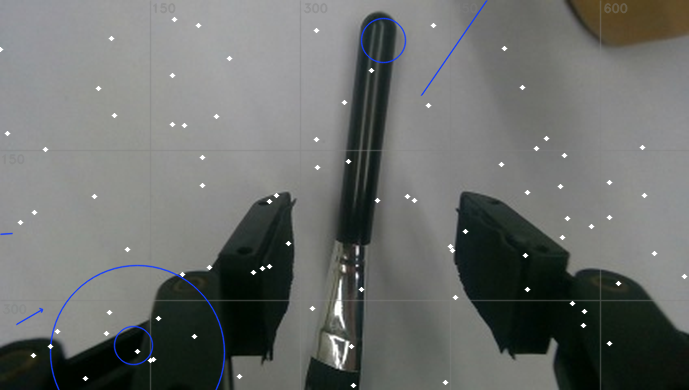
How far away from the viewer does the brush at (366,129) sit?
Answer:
Around 11.4 cm.
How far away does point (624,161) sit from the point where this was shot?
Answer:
Estimated at 12.5 cm.
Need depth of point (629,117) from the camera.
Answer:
It's about 12.3 cm away.
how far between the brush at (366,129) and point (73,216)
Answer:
They're about 11.0 cm apart.
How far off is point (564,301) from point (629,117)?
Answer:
9.5 cm or so.
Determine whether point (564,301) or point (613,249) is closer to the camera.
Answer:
Point (564,301) is in front.
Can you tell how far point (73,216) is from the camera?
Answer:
The depth is 12.7 cm.
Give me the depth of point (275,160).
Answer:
Estimated at 12.5 cm.
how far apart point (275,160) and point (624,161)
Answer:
Roughly 12.4 cm.
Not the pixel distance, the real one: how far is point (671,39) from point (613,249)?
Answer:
I'd say 7.4 cm.
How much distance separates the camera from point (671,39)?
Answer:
Approximately 12.0 cm.
